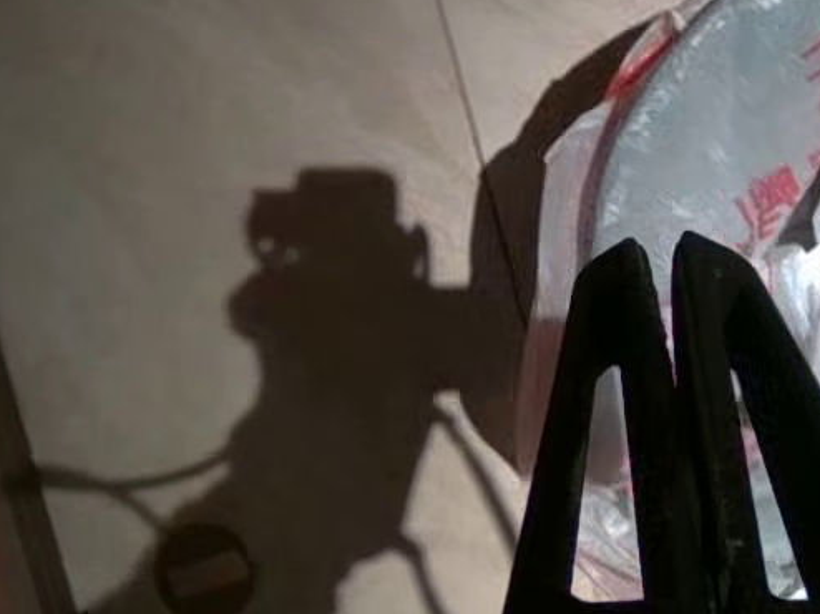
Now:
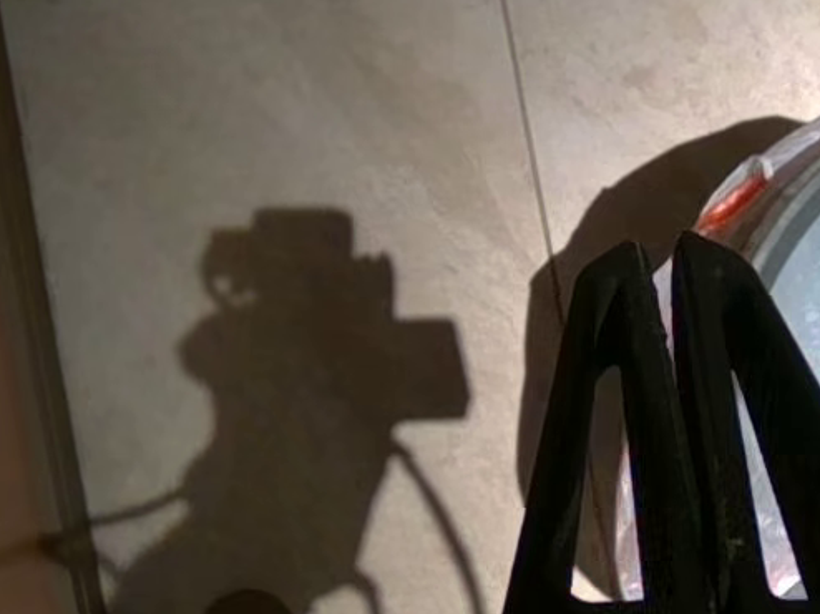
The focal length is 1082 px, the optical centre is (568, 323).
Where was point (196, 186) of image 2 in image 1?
[110, 118]
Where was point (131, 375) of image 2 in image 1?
[63, 318]
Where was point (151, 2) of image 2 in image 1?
out of view
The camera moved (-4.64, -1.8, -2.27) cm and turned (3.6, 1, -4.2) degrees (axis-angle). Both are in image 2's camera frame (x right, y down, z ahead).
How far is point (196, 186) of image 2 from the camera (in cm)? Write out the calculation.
In image 1: (110, 118)
Lens distortion: small
With the camera's turn undone = (110, 118) rotated by (-3.6, -1, 4.2) degrees = (106, 153)
Shift in x = 106 − 196 = -90 px
Pixels from centre = 106 − 568 = -462 px
Depth = (focal length × move right − pixels from centre × move ahead) ÷ shift = (1082 × (-4.64) − (-462) × (-2.27)) ÷ (-90) = (-5020.48 − 1048.74) ÷ (-90) = -6069.22 ÷ (-90) = 67.4 cm
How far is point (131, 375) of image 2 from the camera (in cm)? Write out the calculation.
In image 1: (63, 318)
Lens distortion: small
With the camera's turn undone = (63, 318) rotated by (-3.6, -1, 4.2) degrees = (39, 348)
Shift in x = 39 − 131 = -92 px
Pixels from centre = 39 − 568 = -529 px
Depth = (focal length × move right − pixels from centre × move ahead) ÷ shift = (1082 × (-4.64) − (-529) × (-2.27)) ÷ (-92) = (-5020.48 − 1200.83) ÷ (-92) = -6221.31 ÷ (-92) = 67.6 cm
